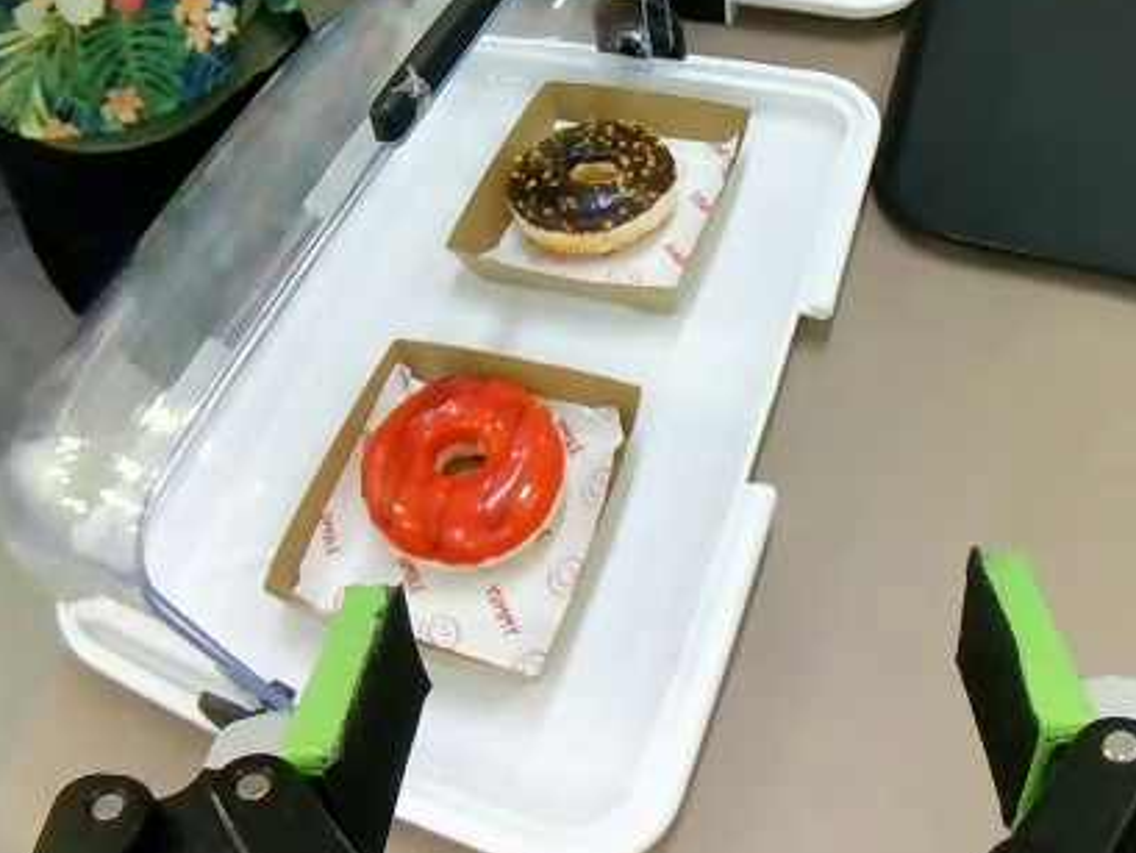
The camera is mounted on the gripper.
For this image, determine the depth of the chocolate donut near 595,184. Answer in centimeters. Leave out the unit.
54.5

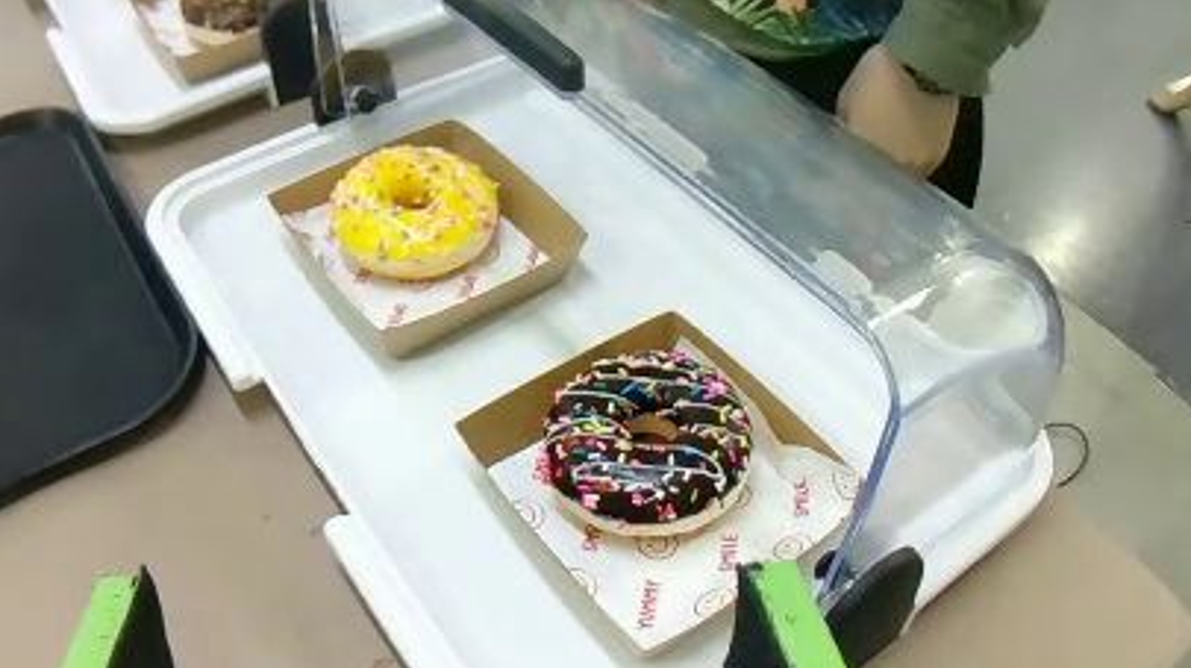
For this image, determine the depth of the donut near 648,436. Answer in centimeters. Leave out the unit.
45.7

